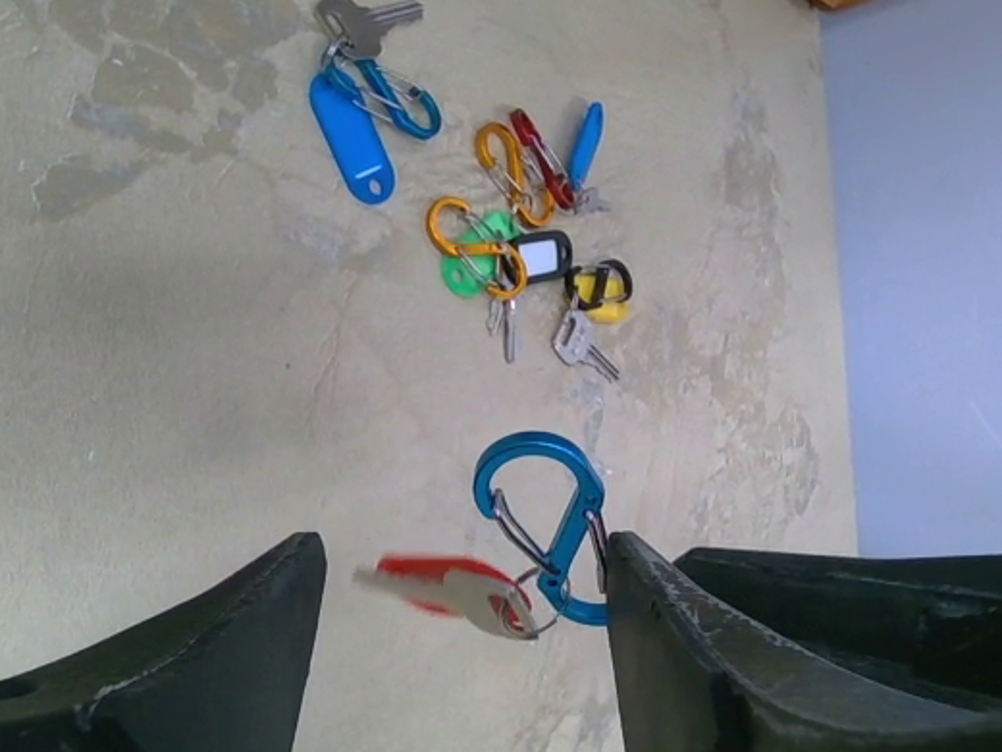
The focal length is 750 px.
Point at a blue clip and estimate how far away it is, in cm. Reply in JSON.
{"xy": [386, 89], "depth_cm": 27.6}
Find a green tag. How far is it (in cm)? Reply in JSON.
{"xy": [498, 224], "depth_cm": 32.3}
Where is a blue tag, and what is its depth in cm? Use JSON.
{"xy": [351, 135], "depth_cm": 27.0}
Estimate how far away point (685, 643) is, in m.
0.09
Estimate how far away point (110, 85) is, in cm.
21.4
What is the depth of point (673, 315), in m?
0.43
